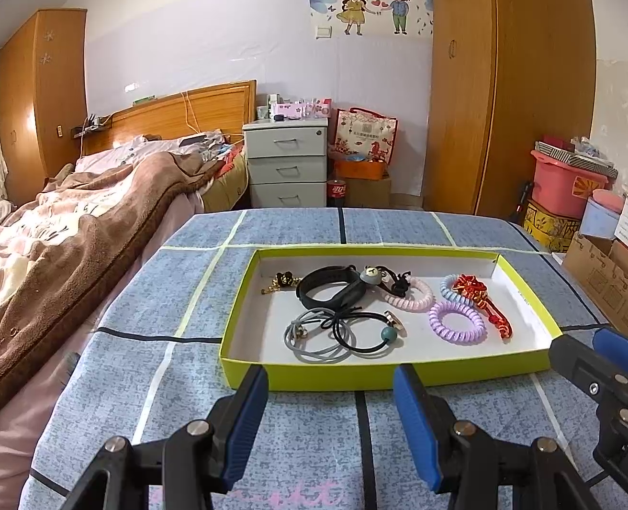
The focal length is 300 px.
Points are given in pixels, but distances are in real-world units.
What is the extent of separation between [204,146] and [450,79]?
4.280 ft

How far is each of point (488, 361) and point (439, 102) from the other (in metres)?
1.627

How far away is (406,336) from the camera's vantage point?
9.15 inches

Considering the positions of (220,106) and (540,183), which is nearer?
(540,183)

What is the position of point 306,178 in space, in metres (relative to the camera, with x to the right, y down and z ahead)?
(-0.038, -0.378, 1.415)

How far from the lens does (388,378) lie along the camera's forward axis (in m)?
0.178

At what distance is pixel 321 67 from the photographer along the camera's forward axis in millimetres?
1531

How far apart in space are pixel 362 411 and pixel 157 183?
2.693ft

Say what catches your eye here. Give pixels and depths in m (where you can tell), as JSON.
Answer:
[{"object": "blue checked cloth", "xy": [314, 444], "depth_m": 0.155}, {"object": "black band", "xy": [331, 288]}, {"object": "brown blanket", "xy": [61, 271]}, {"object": "red knotted charm", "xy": [482, 300], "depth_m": 0.249}, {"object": "tray", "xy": [381, 377], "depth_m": 0.177}, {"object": "bear-faced hair tie", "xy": [373, 274]}]

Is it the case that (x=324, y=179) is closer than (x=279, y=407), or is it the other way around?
(x=279, y=407)

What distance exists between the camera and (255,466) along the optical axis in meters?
0.141

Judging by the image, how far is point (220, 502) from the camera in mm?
119

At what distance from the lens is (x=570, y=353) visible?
0.297 ft

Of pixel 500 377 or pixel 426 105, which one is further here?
pixel 426 105

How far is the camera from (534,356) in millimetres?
172

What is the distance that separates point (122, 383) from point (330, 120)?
167.3 centimetres

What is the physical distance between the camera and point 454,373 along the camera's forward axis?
176 millimetres

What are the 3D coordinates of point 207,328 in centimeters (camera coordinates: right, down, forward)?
(-9.7, 6.4, 24.5)
